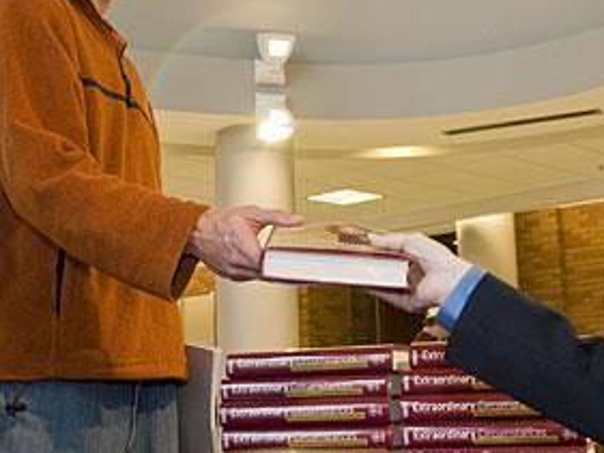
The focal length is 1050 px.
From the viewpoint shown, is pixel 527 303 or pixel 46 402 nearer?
pixel 527 303

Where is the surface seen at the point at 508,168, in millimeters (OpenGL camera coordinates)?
(1849, 520, -9350)

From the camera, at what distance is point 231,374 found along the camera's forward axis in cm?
355

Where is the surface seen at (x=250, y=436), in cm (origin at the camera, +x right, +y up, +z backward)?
(-17, -68, -344)

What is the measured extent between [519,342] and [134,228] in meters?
0.40

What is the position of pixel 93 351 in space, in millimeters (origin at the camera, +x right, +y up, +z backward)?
(-256, -153, -1306)

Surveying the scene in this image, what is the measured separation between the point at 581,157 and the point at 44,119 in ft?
26.9

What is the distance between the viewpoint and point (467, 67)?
6.88 meters

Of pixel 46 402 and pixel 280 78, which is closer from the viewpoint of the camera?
pixel 46 402

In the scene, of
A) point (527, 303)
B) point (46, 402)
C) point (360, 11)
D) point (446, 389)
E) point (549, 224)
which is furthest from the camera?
point (549, 224)

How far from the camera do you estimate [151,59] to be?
21.3 feet

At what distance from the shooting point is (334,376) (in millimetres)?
3391

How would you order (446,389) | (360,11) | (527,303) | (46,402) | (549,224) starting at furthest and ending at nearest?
(549,224), (360,11), (446,389), (46,402), (527,303)

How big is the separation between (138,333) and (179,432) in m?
0.21

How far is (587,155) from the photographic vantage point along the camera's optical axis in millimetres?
8891

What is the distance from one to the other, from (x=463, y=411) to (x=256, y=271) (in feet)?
7.47

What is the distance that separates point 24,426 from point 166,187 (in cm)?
786

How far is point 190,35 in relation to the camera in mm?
6400

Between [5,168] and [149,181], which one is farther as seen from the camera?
[149,181]

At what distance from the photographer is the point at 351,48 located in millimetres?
6774

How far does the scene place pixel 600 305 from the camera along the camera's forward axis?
1252 centimetres

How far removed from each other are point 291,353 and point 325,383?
199 mm

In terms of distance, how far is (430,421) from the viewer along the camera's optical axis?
3268mm
